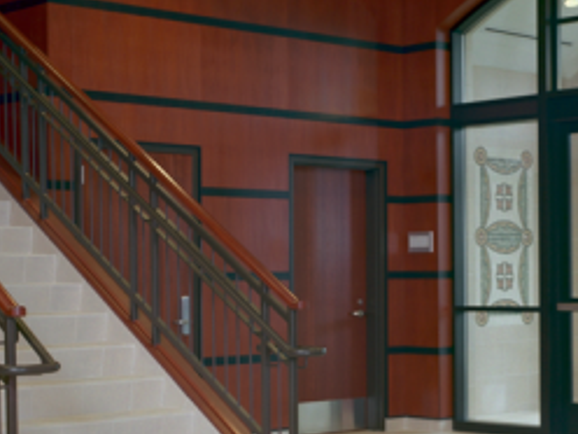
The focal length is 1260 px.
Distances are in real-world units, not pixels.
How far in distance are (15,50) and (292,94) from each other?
2.11 metres

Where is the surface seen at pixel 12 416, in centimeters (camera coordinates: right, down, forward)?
(-110, 81, 525)

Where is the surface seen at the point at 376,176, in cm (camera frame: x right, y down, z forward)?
(68, -31, 966)

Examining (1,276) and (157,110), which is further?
(157,110)

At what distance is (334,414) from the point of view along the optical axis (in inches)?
370

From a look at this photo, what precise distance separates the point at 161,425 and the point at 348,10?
4226 millimetres

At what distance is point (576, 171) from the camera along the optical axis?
887cm

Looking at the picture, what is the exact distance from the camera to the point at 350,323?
9.53m

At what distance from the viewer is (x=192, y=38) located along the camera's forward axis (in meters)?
8.68

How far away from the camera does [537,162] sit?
9.04 meters

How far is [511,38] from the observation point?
930cm

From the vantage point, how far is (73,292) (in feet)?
23.4

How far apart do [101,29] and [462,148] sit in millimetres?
2861

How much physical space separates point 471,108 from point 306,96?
4.13ft

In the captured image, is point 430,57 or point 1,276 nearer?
point 1,276

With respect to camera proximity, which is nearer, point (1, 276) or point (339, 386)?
point (1, 276)

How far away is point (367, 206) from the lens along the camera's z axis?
31.8 ft

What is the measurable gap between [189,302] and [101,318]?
1.49 m

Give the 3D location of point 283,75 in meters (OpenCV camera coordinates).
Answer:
(-0.03, -1.01, 9.09)

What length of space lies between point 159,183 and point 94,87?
1527 millimetres

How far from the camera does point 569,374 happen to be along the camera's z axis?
8870 mm
